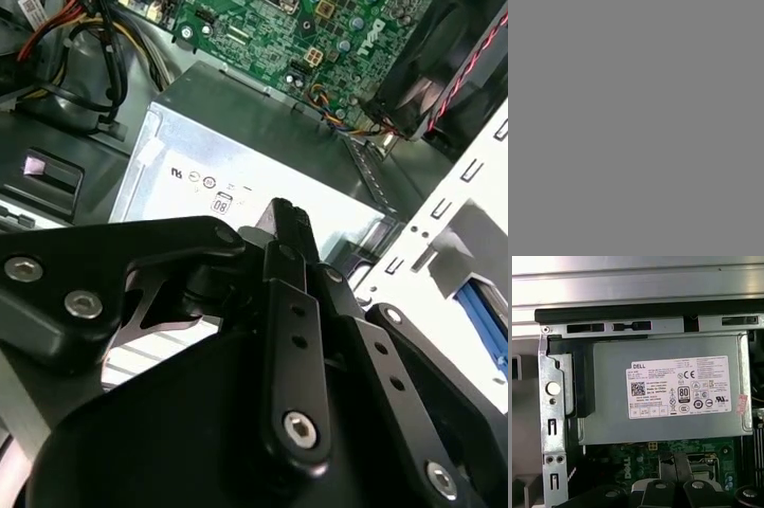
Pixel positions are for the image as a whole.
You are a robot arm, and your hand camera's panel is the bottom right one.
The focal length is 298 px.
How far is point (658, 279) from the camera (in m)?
0.385
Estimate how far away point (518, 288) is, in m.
0.380
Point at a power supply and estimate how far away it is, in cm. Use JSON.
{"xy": [666, 389], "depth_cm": 22.2}
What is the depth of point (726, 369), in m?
0.223
